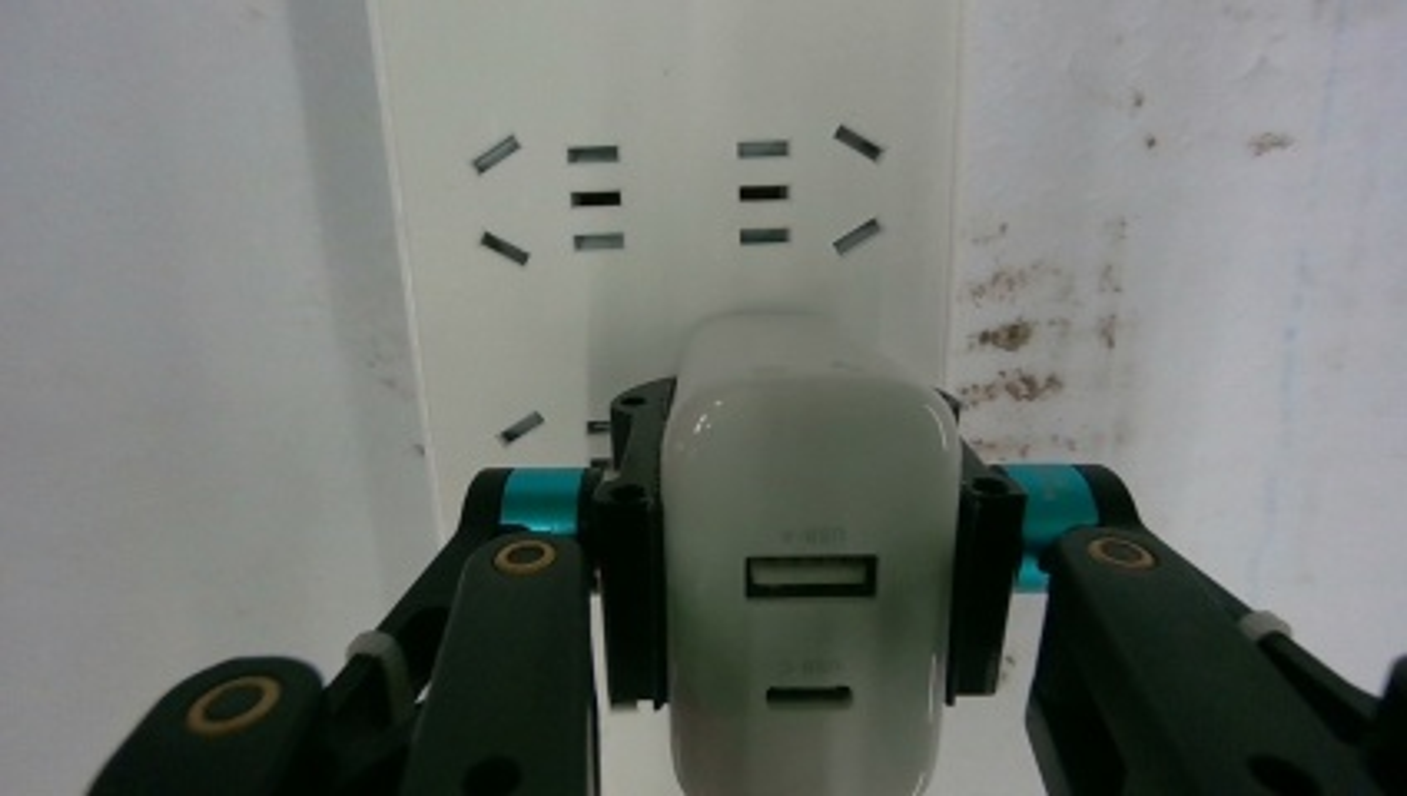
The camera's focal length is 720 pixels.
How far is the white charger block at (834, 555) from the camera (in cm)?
7.7
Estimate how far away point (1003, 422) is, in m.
0.148
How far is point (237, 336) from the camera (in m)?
0.138
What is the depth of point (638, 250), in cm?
10.9
